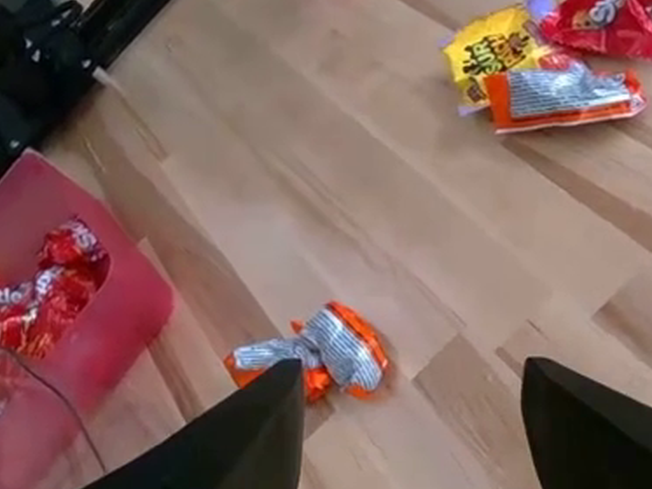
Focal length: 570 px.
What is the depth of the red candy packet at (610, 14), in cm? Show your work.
Physical size: about 5.6 cm
Edge pixels: (549, 14), (649, 14)
Size in pixels = 649 - 549 = 100 px
Distance = focal length * physical size / size in pixels = 570 * 5.6 / 100 = 31.9 cm
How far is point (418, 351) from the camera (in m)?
0.32
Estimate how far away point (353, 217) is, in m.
0.37
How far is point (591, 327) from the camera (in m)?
0.28
